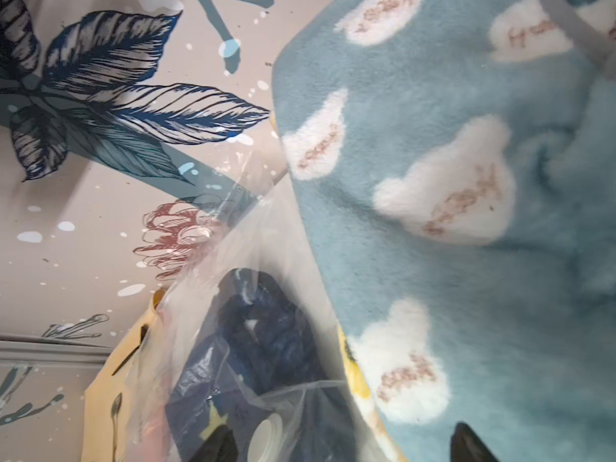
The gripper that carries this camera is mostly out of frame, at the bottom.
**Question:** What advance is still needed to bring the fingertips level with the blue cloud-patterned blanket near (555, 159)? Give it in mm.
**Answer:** 77 mm

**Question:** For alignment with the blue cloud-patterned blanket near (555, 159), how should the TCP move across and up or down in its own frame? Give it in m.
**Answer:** right 0.087 m / up 0.054 m

